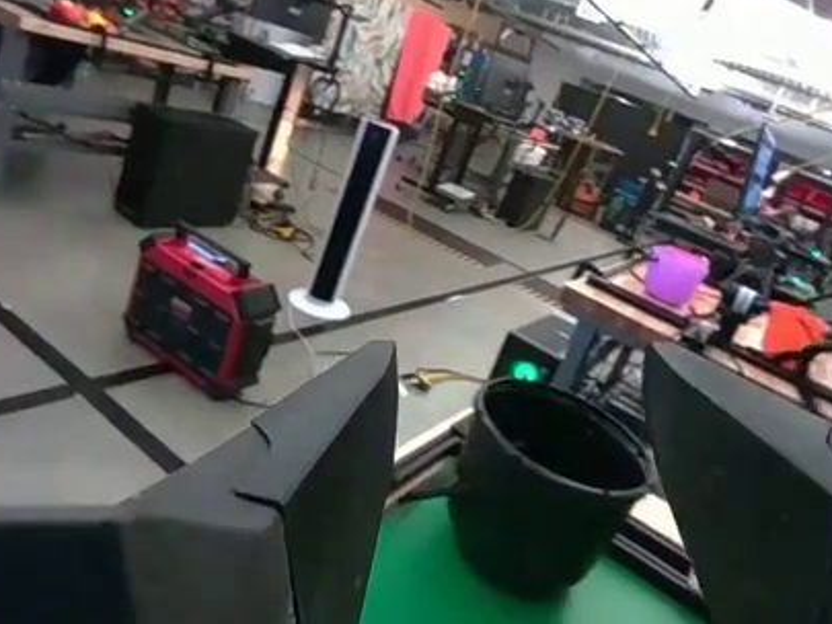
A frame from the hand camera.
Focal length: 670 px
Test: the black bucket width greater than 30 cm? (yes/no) No.
